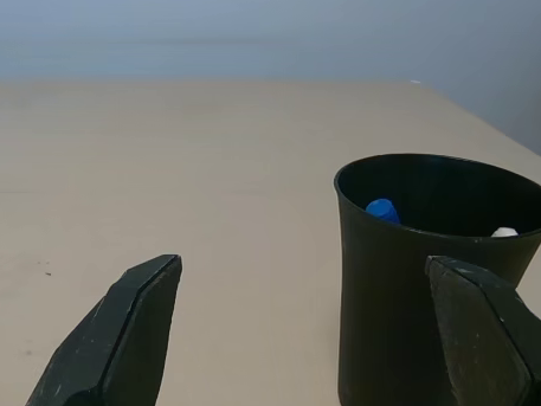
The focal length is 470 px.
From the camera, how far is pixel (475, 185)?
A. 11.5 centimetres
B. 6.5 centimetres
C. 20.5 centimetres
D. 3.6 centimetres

C

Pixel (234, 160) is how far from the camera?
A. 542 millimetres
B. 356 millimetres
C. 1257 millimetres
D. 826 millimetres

A

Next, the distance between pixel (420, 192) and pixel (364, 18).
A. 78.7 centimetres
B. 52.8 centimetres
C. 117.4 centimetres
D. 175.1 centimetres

C

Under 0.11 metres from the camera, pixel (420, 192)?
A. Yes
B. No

B

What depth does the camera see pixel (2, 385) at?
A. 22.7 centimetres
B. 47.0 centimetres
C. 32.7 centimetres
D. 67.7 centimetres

A

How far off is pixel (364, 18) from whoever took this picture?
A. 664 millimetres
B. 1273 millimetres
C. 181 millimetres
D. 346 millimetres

B

